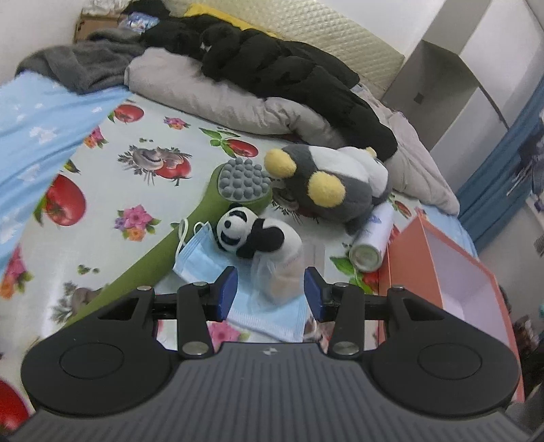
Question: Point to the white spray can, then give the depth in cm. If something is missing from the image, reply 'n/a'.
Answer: (372, 238), 40.9 cm

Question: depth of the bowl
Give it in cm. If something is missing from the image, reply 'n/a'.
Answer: n/a

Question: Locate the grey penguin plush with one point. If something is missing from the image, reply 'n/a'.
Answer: (326, 190)

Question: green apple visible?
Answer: no

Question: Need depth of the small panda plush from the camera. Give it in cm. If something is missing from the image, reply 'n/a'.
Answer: approximately 27.8 cm

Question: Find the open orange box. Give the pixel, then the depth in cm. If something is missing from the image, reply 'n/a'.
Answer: (408, 269), 35.7 cm

